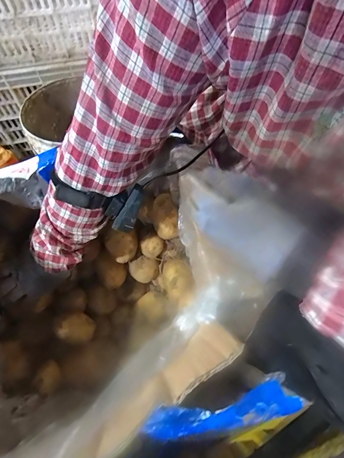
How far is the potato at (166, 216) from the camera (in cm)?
53.4
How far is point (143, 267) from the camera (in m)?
0.543
